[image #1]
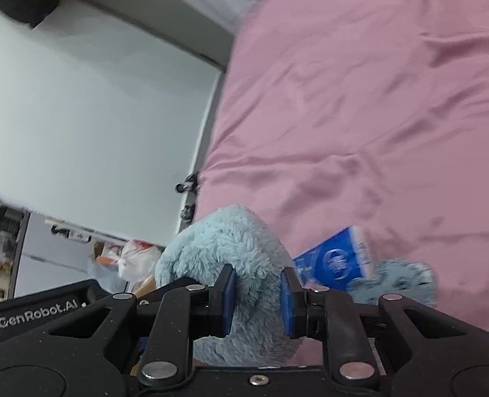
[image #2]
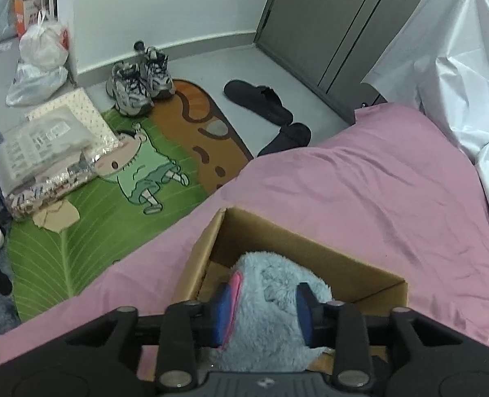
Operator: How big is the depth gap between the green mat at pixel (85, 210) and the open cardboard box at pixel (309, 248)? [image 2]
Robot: 514mm
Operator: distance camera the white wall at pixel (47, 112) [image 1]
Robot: 1137mm
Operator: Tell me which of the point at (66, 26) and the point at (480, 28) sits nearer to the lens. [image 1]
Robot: The point at (480, 28)
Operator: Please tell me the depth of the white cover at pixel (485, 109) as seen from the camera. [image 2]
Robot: 525mm
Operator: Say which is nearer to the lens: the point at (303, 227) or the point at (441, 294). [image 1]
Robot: The point at (441, 294)
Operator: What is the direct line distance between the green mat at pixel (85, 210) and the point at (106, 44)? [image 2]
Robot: 631mm
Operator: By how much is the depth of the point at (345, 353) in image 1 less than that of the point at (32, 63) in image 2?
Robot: 714mm
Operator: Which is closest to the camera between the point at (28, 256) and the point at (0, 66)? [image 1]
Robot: The point at (0, 66)
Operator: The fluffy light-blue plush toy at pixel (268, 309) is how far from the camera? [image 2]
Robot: 159mm
